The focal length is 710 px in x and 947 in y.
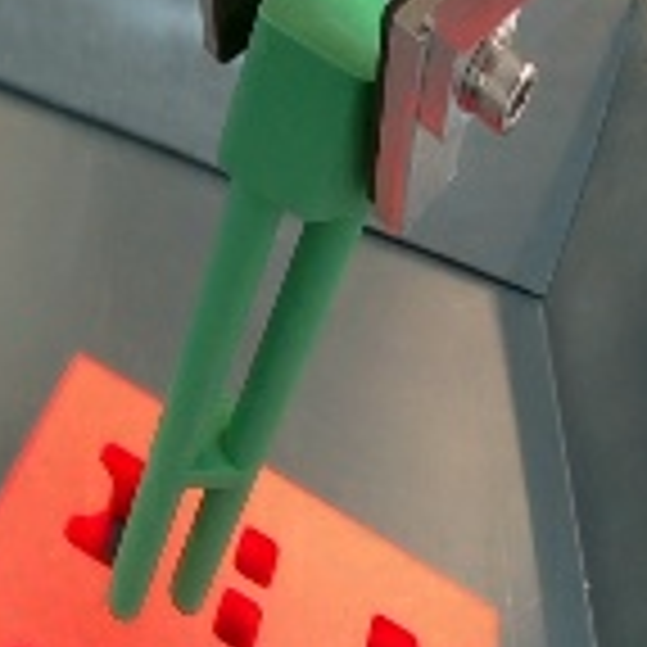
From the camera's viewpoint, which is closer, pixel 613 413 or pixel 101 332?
pixel 101 332

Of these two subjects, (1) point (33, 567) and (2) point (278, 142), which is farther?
(1) point (33, 567)

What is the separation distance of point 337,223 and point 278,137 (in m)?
0.024

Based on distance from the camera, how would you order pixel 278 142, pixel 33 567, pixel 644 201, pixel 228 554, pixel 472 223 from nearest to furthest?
1. pixel 278 142
2. pixel 33 567
3. pixel 228 554
4. pixel 644 201
5. pixel 472 223

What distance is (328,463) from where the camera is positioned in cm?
43.0

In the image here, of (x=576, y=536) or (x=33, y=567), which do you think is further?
(x=576, y=536)

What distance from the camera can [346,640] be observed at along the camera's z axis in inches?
12.95

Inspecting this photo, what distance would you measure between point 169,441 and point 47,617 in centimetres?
15.3

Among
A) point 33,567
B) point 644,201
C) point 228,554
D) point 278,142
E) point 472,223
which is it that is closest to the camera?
point 278,142

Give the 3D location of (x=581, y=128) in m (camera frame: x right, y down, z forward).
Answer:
(0.203, -0.116, 0.557)

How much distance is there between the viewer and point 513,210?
1.811 feet

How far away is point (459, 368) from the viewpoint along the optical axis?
0.500 meters

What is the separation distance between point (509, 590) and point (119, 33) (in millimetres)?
379

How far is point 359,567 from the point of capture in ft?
1.141

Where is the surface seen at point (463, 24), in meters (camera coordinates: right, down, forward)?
(0.021, -0.033, 0.103)

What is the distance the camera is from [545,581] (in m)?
0.442

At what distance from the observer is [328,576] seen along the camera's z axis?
340 mm

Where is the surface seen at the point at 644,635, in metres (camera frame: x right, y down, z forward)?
(0.176, 0.128, 0.408)

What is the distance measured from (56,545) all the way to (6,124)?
0.263m

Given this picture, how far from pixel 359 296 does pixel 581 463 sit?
16.9 centimetres

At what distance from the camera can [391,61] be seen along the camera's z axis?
0.364 ft

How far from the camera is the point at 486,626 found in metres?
0.356

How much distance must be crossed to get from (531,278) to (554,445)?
10.8 centimetres
